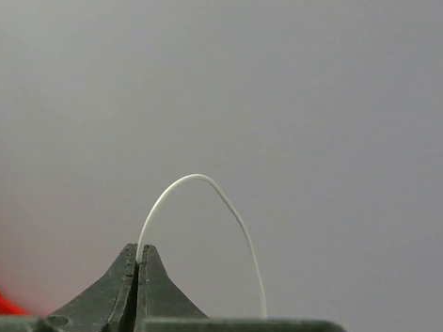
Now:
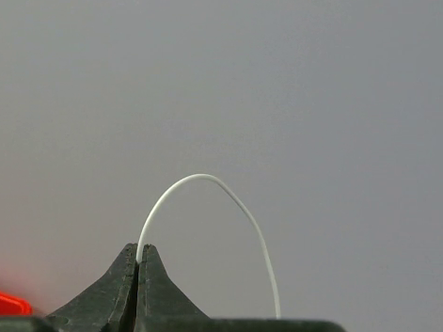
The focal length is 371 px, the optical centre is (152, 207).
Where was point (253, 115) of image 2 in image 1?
[281, 273]
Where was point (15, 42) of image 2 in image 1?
[148, 194]
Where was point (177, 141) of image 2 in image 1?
[233, 275]
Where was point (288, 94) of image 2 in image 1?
[303, 268]
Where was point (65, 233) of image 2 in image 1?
hidden
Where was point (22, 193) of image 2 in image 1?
hidden
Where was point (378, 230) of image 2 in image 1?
out of view
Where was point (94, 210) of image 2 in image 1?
hidden
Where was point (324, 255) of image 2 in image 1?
out of view
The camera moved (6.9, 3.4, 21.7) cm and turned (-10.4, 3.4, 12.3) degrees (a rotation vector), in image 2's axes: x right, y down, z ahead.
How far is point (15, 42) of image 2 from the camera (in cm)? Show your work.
In image 1: (148, 194)
Lens distortion: small
Corrected for the turn = (148, 194) rotated by (10.4, -3.4, -12.3) degrees = (116, 129)
Parallax in x = 116 − 15 = 101 px
Pixels from centre = 116 − 152 = -36 px
Depth = (focal length × move right − pixels from centre × move ahead) / parallax = (371 × 6.9 − (-36) × 21.7) / 101 = (2559.9 − (-781.2)) / 101 = 3341.1 / 101 = 33.1 cm
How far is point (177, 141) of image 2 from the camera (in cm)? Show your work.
In image 1: (233, 275)
Lens distortion: small
Corrected for the turn = (233, 275) rotated by (10.4, -3.4, -12.3) degrees = (215, 191)
Parallax in y = 191 − 141 = 50 px
Pixels from centre = 191 − 207 = -16 px
Depth = (focal length × move down − pixels from centre × move ahead) / parallax = (371 × 3.4 − (-16) × 21.7) / 50 = (1261.4 − (-347.2)) / 50 = 1608.6 / 50 = 32.2 cm
